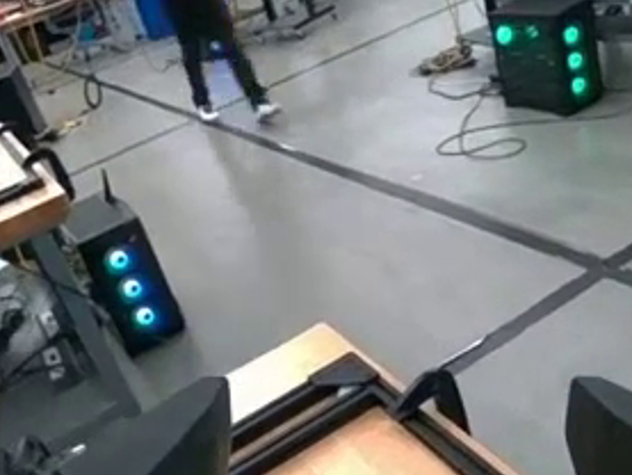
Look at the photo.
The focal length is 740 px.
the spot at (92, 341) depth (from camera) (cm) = 205.5
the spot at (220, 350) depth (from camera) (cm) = 260.9
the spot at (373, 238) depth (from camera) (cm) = 301.1
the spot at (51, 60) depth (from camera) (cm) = 693.6
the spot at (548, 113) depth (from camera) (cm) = 365.9
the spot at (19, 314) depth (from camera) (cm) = 277.8
